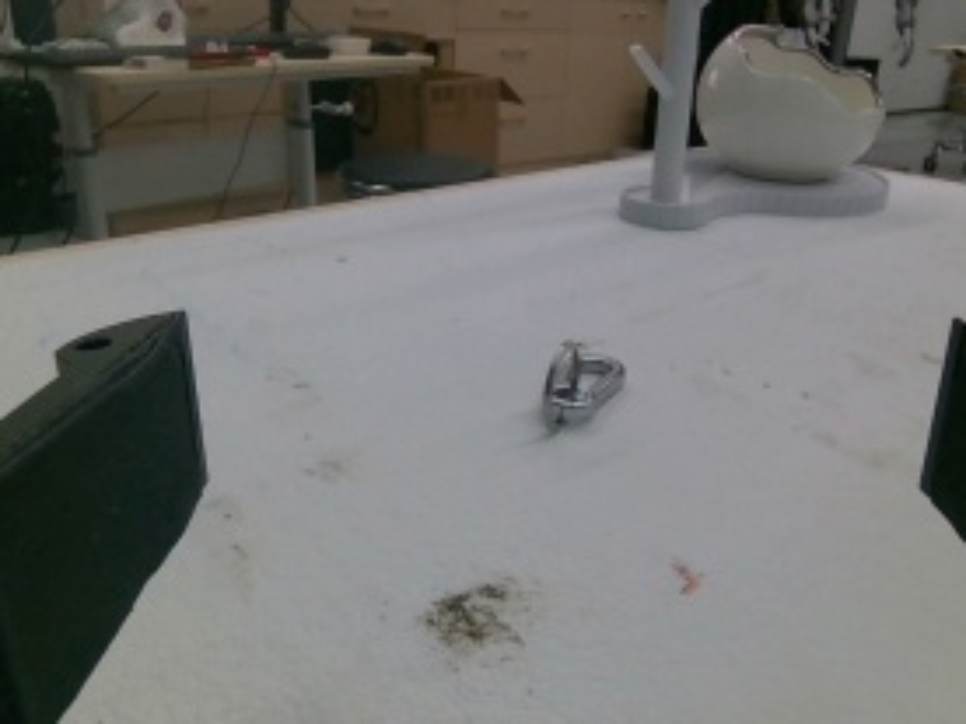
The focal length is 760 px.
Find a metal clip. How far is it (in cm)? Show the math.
Location: (572, 400)
Endpoints: (548, 379), (603, 403)
Apparent span = √((603 − 548)² + (403 − 379)²) = 60 px
Real span ≈ 2.2 cm
Depth = focal length × real span ÷ apparent span = 760 × 2.2 ÷ 60 = 27.9 cm
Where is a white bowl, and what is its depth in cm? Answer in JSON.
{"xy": [789, 106], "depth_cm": 52.5}
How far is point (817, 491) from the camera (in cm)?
22.8
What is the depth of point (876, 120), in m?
0.54
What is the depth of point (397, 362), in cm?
29.9
